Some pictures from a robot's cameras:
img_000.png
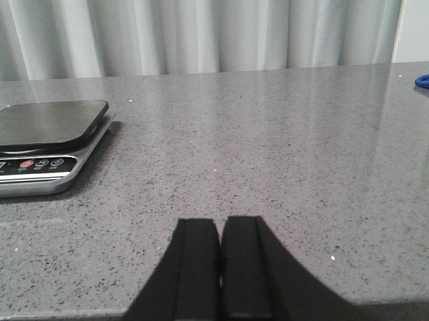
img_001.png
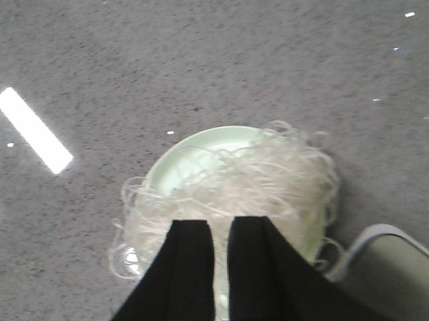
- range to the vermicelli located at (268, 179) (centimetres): 24.6
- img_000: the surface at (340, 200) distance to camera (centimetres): 29.1
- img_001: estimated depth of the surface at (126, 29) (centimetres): 45.1
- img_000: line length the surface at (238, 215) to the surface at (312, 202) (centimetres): 6.8
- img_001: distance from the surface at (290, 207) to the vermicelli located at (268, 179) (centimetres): 2.5
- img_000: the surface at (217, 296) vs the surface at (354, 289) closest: surface at (217, 296)
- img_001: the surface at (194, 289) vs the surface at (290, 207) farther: surface at (290, 207)
